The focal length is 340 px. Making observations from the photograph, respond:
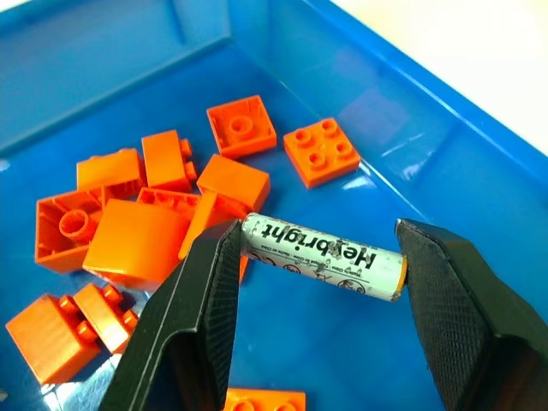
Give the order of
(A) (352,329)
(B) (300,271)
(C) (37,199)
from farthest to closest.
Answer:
(C) (37,199) → (A) (352,329) → (B) (300,271)

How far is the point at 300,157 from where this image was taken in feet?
0.571

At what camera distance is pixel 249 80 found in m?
0.212

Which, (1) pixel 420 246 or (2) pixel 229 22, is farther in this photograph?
(2) pixel 229 22

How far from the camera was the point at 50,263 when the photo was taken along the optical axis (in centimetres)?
14.2

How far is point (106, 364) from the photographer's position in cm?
13.8

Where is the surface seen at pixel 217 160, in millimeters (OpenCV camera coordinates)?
(-27, -22, 168)

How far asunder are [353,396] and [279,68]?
173 mm

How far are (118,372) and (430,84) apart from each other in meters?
0.138

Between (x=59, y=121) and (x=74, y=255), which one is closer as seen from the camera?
(x=74, y=255)

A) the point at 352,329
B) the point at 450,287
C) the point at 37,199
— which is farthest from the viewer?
the point at 37,199

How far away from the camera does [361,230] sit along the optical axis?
0.539 feet

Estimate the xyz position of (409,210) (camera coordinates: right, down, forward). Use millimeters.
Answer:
(69, 3, 168)

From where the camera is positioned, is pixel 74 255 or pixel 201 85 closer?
pixel 74 255

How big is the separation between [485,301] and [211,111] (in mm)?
159

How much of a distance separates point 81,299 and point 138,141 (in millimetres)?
92

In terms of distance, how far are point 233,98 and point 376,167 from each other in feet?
0.309

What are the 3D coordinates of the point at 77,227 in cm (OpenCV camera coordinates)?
(-8.8, 1.0, 15.3)

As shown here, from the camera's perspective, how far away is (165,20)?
0.656 ft

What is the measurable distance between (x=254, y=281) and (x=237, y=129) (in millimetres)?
84

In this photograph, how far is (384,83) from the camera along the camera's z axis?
0.143m

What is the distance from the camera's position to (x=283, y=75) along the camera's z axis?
0.662 feet

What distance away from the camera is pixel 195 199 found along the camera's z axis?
0.156m
